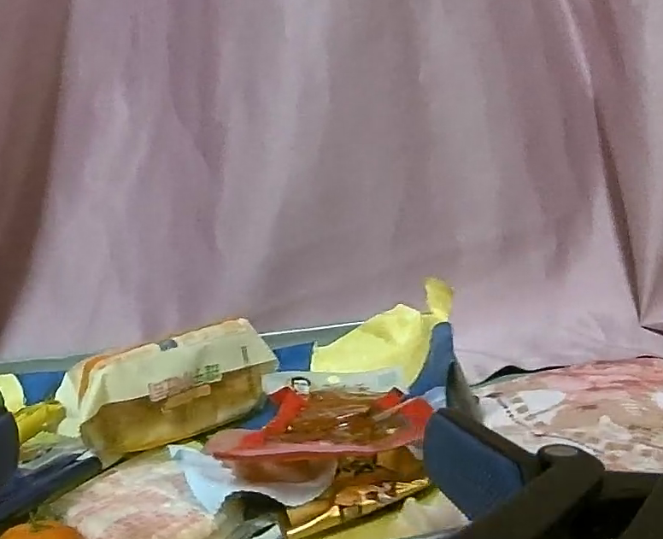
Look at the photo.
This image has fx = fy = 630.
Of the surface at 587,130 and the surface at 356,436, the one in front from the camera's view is the surface at 356,436.
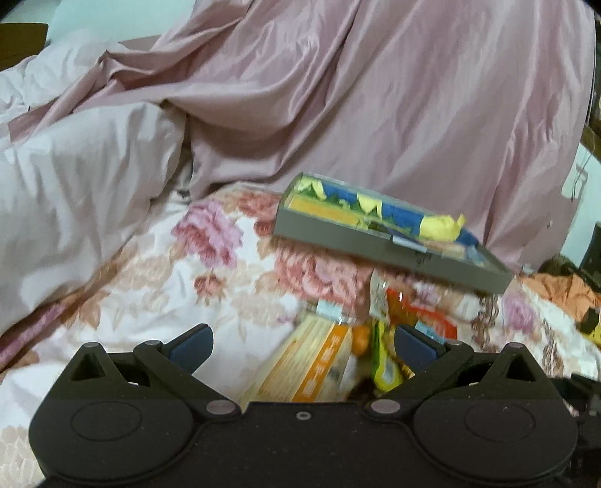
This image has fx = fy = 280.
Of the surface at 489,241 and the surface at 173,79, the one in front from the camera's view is the surface at 173,79.
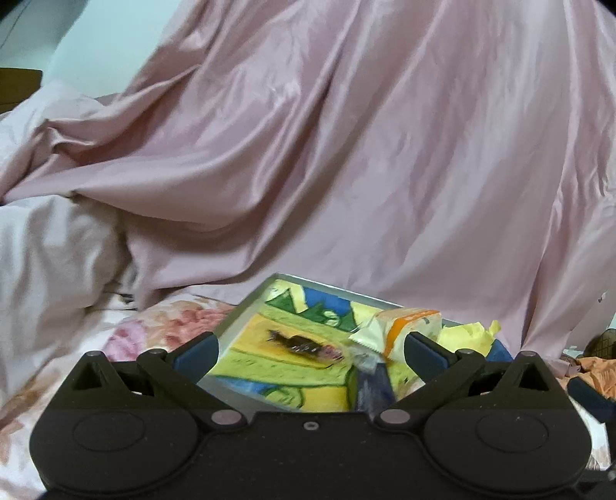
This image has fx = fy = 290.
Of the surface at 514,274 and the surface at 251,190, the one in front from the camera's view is the surface at 251,190.
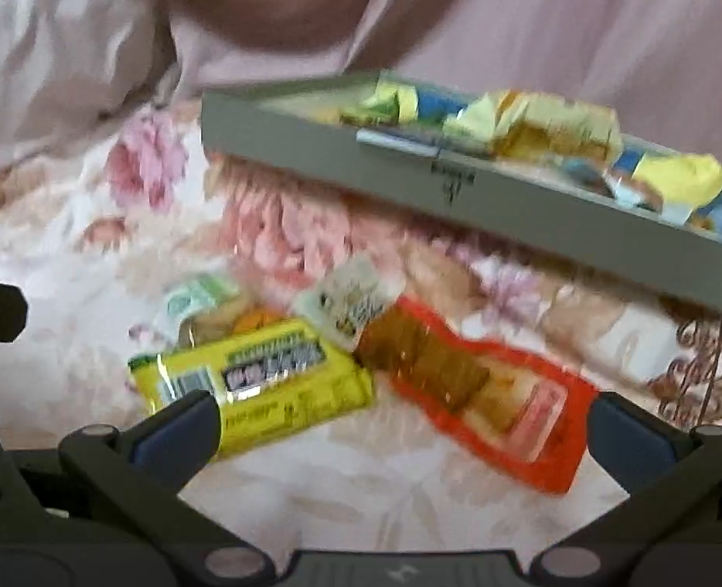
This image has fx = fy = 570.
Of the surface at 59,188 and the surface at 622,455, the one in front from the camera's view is the surface at 622,455.
